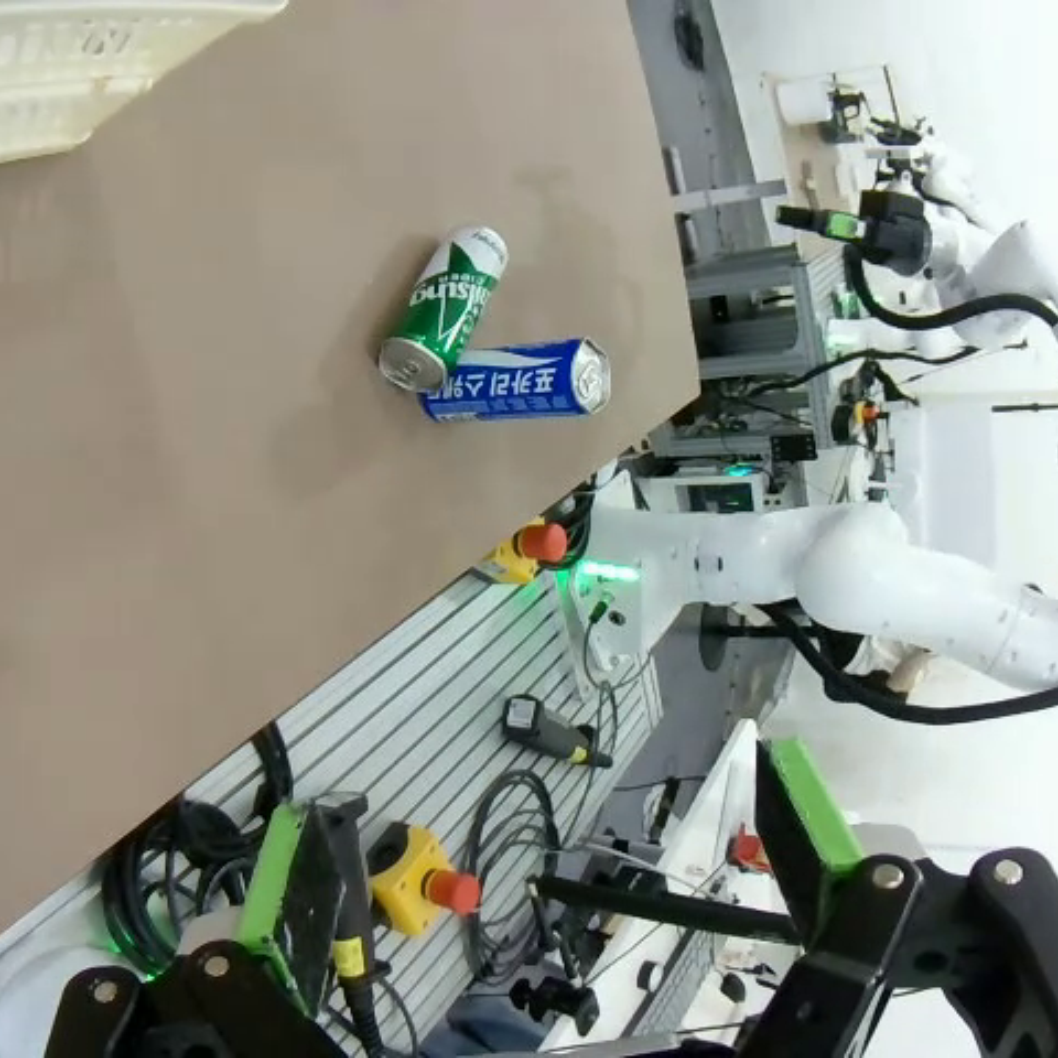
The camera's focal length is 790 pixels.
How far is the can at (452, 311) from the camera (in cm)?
55.3
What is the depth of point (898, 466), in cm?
251.4
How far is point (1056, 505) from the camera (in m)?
3.132
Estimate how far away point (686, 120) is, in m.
3.176
